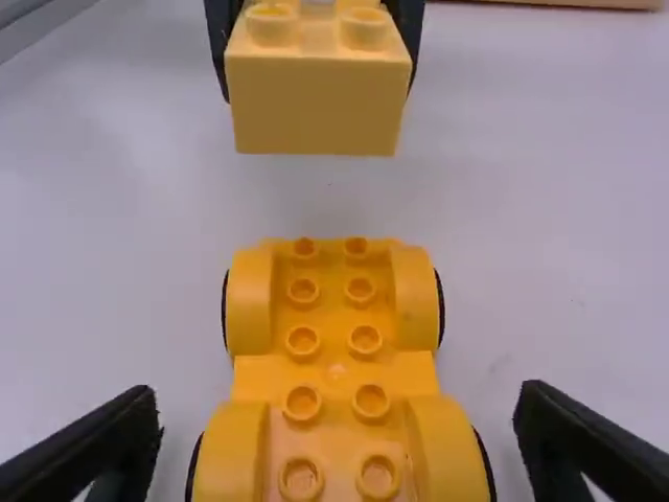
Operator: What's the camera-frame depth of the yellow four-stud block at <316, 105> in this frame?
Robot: ~7.5 cm.
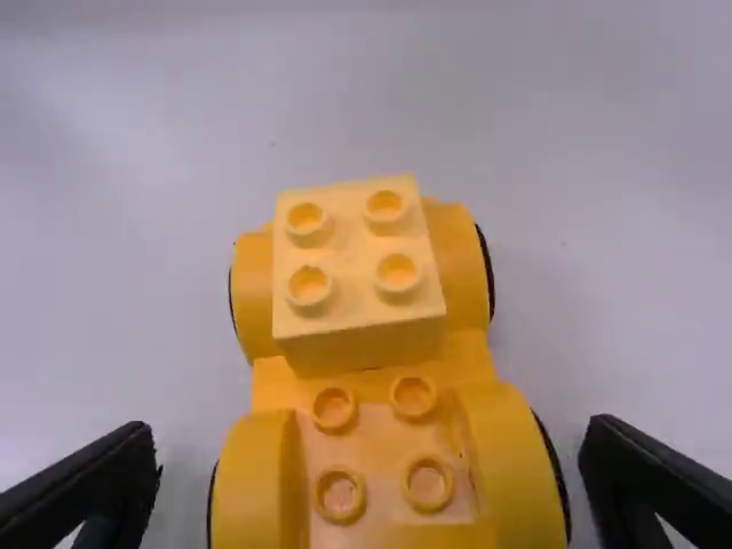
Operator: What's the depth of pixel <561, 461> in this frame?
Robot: ~9.9 cm.
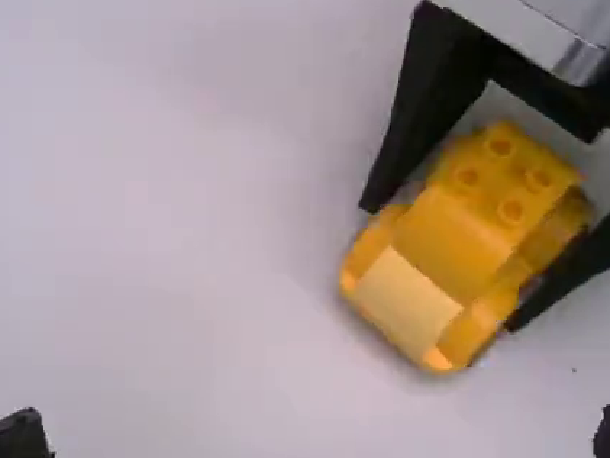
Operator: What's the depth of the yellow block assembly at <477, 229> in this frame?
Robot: ~18.3 cm.
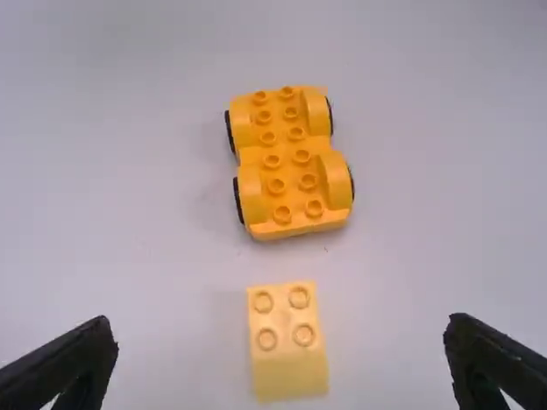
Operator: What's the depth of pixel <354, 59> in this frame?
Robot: ~25.0 cm.
